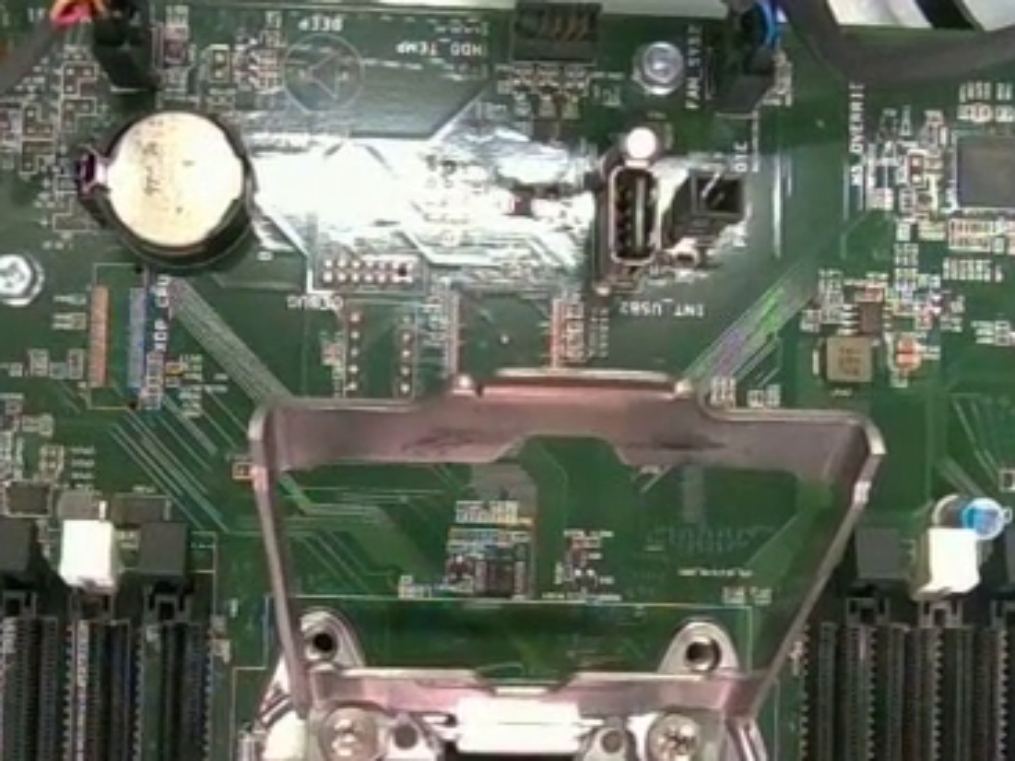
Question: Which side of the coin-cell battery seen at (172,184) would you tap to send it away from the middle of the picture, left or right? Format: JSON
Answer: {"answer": "right"}

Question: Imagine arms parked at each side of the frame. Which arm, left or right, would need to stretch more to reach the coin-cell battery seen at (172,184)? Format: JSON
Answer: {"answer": "right"}

